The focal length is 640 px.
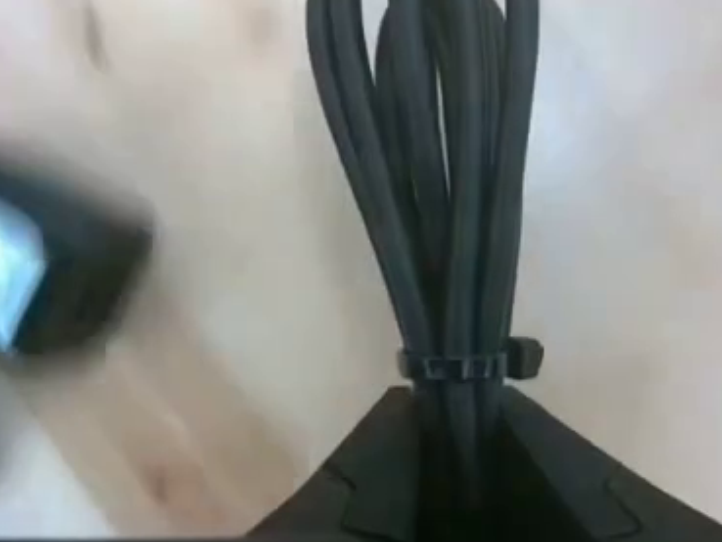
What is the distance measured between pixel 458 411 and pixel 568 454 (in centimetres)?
1.8

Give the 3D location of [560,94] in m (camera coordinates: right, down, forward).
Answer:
(0.041, -0.036, 0.130)

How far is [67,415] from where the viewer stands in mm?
133

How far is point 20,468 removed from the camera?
0.436ft

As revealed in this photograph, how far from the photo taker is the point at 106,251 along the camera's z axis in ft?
0.367

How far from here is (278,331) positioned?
0.131 meters

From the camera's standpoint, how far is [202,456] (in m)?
0.131

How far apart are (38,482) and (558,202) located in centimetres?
12.3

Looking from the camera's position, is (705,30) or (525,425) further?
(705,30)

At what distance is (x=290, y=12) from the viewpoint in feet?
0.438

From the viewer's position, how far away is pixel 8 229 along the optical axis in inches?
3.96

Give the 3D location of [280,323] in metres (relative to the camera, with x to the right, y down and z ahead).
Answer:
(-0.016, 0.011, 0.131)

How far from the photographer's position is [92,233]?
0.348ft

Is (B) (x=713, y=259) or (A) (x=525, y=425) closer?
(A) (x=525, y=425)

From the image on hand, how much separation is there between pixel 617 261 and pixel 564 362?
0.024 meters

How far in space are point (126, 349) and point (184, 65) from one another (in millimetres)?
60

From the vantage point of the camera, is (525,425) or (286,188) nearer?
(525,425)

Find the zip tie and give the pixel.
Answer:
[466,361]
